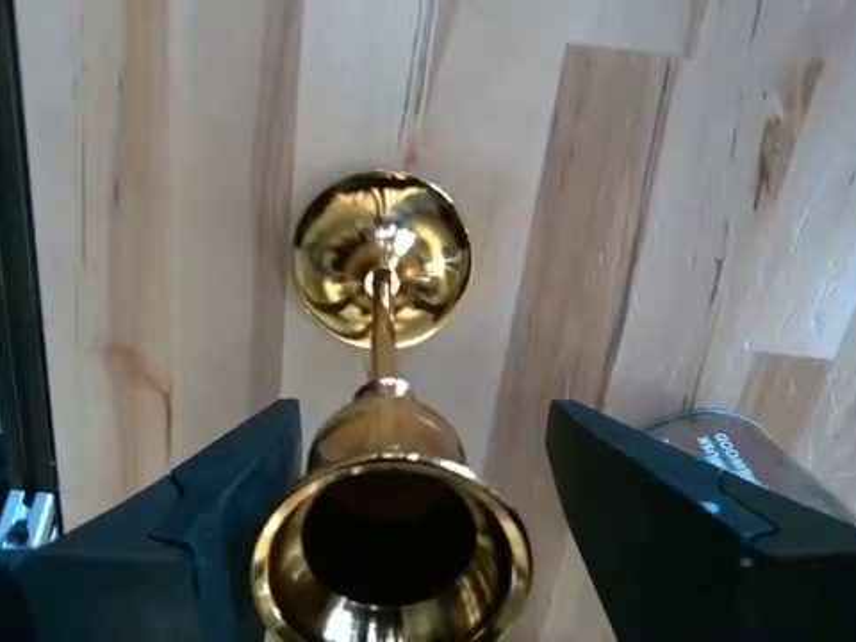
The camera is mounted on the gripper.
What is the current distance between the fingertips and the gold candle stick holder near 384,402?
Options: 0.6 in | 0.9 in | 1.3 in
1.3 in
